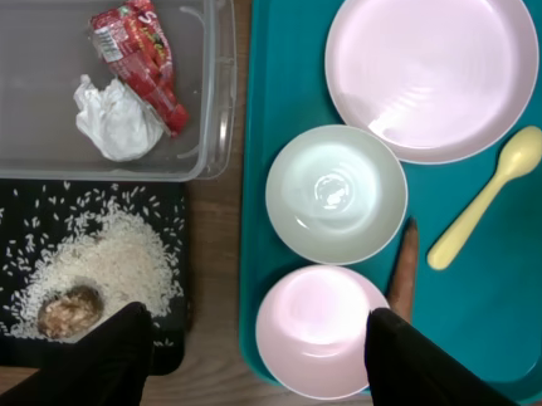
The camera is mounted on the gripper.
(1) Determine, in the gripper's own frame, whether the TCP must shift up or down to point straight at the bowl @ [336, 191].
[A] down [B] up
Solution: A
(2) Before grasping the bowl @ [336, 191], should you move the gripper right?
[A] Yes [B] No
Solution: A
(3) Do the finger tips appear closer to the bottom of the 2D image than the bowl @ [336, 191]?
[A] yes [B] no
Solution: A
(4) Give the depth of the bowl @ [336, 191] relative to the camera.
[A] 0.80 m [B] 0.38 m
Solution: B
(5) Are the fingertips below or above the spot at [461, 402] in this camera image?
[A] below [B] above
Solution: B
